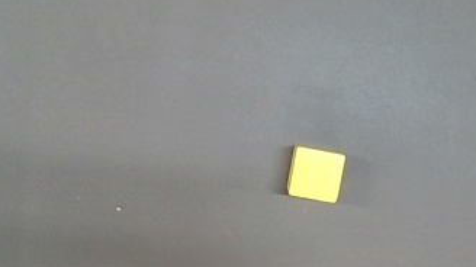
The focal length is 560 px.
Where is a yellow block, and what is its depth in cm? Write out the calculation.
Position in the image: (315, 176)
Edge pixels: (291, 170), (341, 179)
Size in the image = sqrt((341 - 291)^2 + (179 - 170)^2) = 51 px
Actual size: about 5.1 cm
Distance from the camera = focal length * actual size / size in the image = 560 * 5.1 / 51 = 56.0 cm
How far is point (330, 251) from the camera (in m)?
0.619
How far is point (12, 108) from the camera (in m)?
0.599
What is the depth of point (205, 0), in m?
0.585
